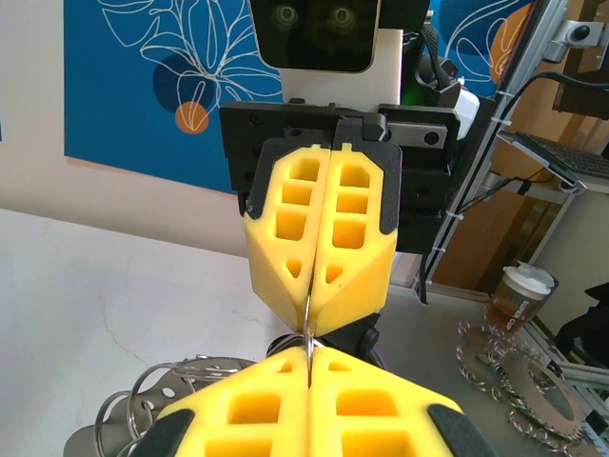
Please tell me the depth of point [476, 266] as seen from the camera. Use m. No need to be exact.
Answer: 1.14m
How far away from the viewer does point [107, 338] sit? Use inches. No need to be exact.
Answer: 21in
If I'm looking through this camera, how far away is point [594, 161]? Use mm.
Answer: 730mm
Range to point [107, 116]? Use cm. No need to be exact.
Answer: 70cm
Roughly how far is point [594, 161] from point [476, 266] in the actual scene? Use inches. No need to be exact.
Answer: 19in
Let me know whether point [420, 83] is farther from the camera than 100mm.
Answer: yes
